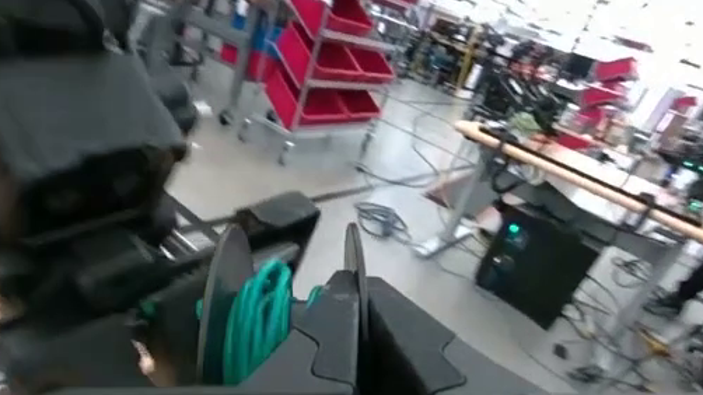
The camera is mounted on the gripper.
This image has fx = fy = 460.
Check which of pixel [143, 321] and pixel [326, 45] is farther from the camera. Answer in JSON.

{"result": "pixel [326, 45]"}

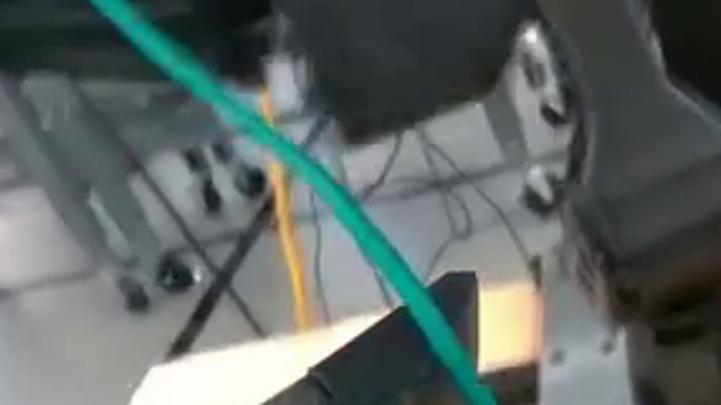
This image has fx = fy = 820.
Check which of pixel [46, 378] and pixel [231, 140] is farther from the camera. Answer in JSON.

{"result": "pixel [231, 140]"}

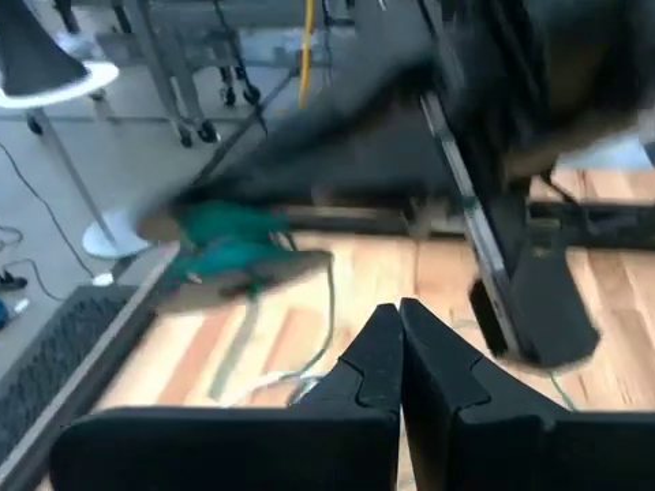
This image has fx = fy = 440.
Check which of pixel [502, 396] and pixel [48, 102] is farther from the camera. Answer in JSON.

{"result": "pixel [48, 102]"}

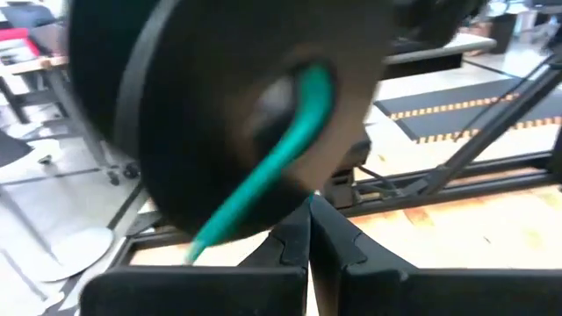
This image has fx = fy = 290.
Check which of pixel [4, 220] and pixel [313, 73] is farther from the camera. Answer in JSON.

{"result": "pixel [4, 220]"}

